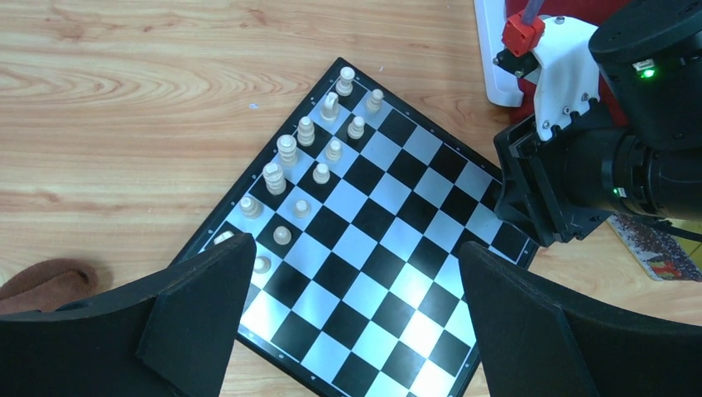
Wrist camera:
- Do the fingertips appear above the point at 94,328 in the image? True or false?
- True
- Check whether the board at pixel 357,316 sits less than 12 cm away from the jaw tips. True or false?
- False
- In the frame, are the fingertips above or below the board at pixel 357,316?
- Above
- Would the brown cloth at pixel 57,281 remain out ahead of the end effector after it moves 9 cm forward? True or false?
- False
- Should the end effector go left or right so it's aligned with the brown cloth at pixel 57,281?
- Left
